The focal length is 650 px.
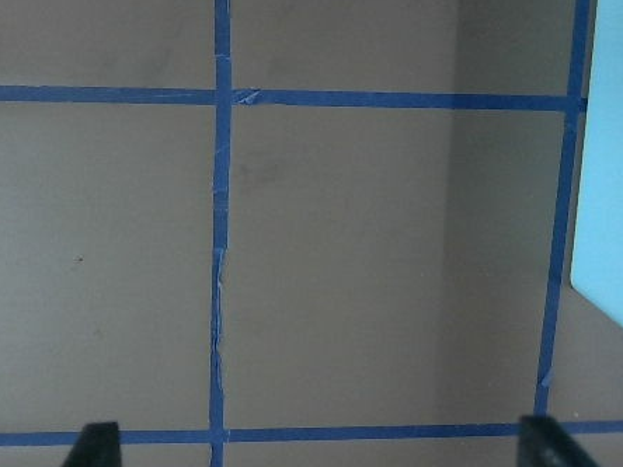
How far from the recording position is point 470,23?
16.95 inches

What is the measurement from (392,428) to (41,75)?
1.145 ft

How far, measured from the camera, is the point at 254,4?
0.408m

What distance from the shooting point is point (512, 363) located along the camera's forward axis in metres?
0.496

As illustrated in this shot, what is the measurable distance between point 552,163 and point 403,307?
0.472ft

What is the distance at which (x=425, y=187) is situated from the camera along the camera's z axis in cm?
45.4

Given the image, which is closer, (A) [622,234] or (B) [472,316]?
(A) [622,234]

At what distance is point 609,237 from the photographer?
433 mm

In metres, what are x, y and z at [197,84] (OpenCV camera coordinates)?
(-0.074, -0.096, 0.415)

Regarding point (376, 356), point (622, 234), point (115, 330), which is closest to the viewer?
point (622, 234)

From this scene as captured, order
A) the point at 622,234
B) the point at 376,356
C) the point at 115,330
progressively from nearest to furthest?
the point at 622,234 → the point at 115,330 → the point at 376,356

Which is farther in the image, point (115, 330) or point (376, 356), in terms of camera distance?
point (376, 356)

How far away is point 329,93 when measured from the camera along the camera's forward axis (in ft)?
1.406

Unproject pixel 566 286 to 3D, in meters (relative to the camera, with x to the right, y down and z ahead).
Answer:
(0.183, 0.038, 0.487)

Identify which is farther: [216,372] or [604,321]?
[604,321]

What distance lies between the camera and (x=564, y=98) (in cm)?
45.3

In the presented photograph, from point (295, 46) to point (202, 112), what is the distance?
74mm

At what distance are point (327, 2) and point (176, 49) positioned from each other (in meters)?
0.102

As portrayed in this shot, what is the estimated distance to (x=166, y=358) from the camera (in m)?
0.458

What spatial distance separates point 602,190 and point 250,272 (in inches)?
9.43

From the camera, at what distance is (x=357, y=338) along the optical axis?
47.4 cm

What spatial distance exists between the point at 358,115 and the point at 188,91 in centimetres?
11.3

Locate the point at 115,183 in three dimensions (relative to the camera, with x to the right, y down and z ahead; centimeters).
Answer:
(-12.9, -3.3, 42.3)
